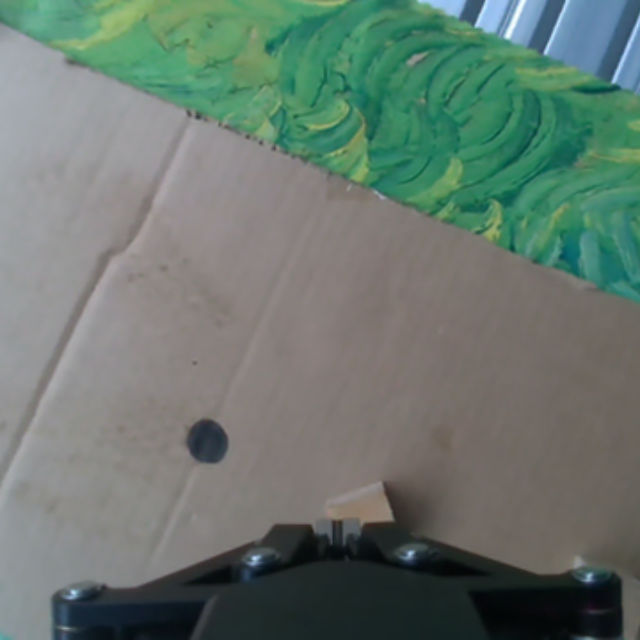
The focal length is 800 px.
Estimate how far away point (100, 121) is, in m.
0.424
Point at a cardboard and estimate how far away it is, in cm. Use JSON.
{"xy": [107, 278], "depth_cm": 41.9}
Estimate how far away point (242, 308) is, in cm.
41.8
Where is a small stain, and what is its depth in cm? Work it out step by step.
Pixel: (207, 441)
Edge pixels: (192, 426), (223, 458)
Span in the image = sqrt((223 - 192)^2 + (458 - 426)^2) = 45 px
Real span ≈ 2.3 cm
Depth = focal length * real span / span in the image = 800 * 2.3 / 45 = 40.9 cm
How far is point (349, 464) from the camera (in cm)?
41.5
